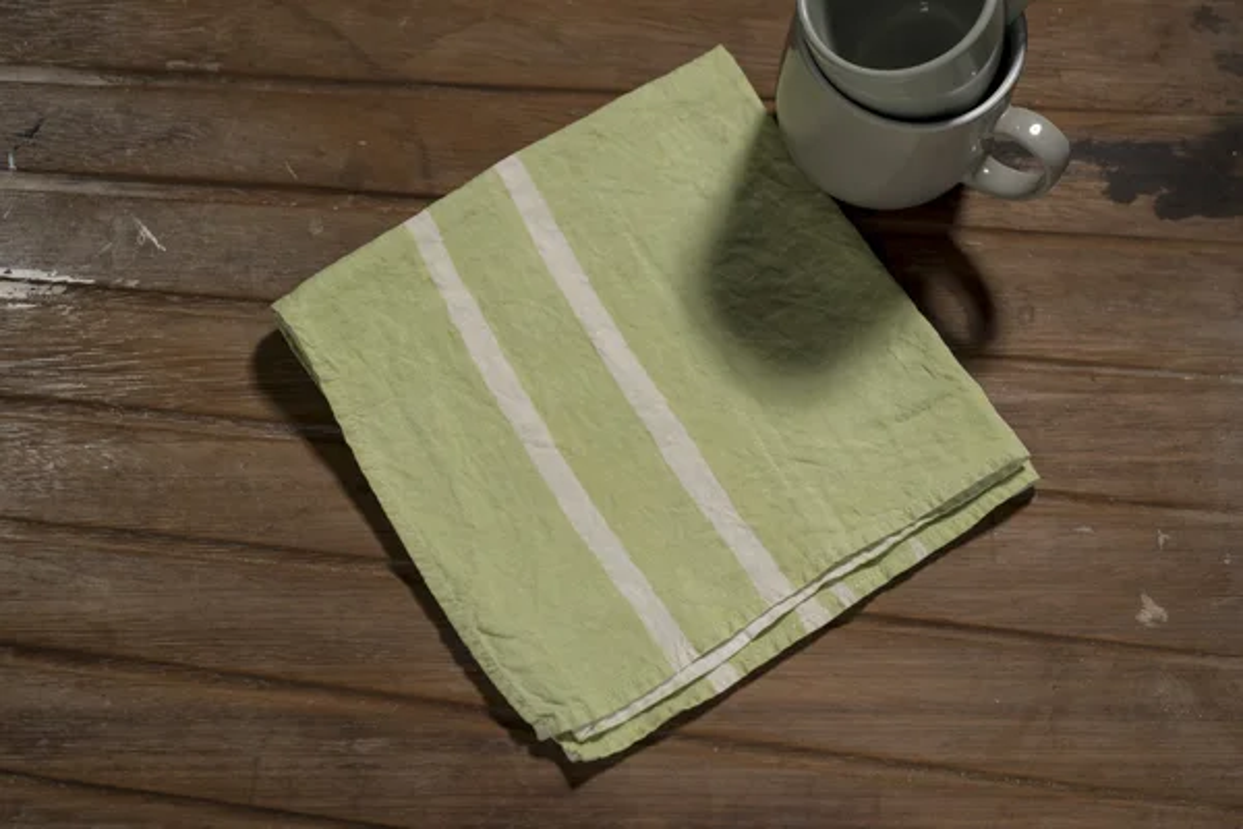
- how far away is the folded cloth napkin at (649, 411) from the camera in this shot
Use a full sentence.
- The range from the camera to the folded cloth napkin at (649, 411) is 27.0 inches.
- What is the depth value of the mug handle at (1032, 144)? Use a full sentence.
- The scene depth at the mug handle at (1032, 144) is 25.4 inches.
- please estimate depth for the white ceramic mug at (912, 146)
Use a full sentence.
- Measured from the camera, the white ceramic mug at (912, 146) is 25.3 inches away.
